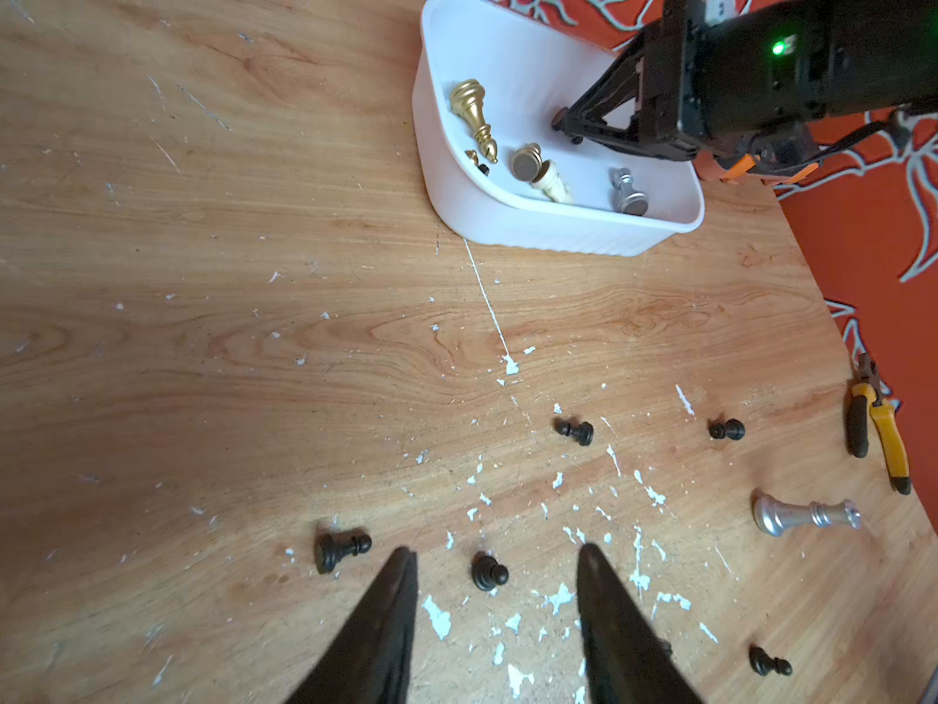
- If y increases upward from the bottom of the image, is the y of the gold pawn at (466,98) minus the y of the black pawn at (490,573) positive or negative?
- Positive.
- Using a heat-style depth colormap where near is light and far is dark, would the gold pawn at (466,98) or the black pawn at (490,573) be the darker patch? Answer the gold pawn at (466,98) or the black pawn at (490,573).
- The gold pawn.
